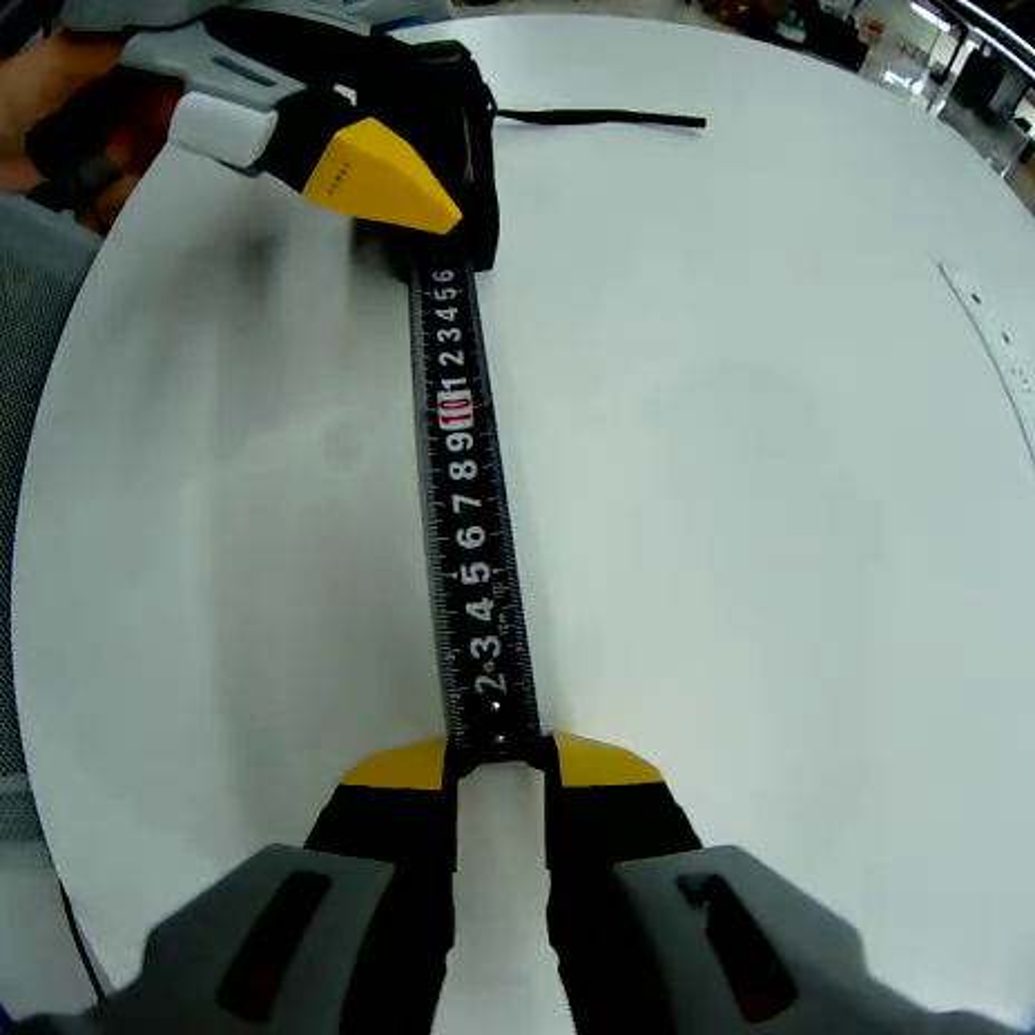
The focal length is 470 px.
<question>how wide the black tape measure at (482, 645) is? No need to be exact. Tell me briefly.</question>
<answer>0.02 meters, roughly.</answer>
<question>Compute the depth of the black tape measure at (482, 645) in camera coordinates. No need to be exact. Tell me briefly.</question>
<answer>0.12 meters.</answer>
